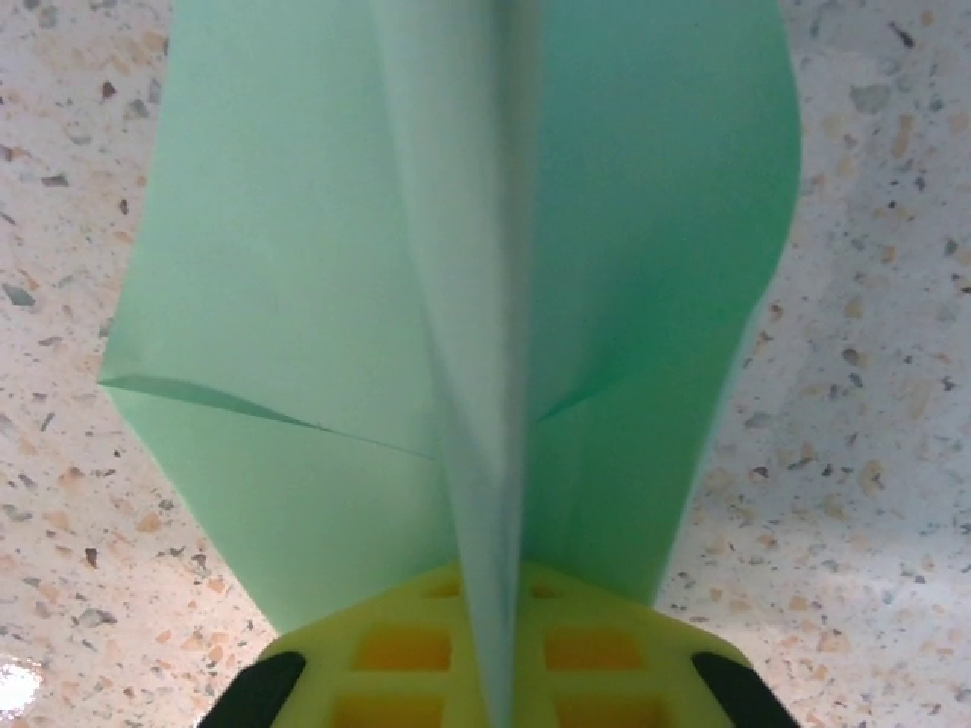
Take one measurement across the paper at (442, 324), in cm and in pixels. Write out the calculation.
Real size ≈ 8.3 cm
Edges: (132, 262), (724, 382)
Size in pixels = √((724 - 132)² + (382 - 262)²) = 604 px
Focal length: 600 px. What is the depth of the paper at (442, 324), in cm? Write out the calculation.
Depth = focal length · real size / size in pixels = 600 · 8.3 / 604 = 8.2 cm
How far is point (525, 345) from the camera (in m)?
0.08
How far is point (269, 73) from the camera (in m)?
0.07
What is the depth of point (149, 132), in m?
0.08
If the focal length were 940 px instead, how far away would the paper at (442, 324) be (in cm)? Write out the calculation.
Depth = focal length · real size / size in pixels = 940 · 8.3 / 604 = 12.9 cm
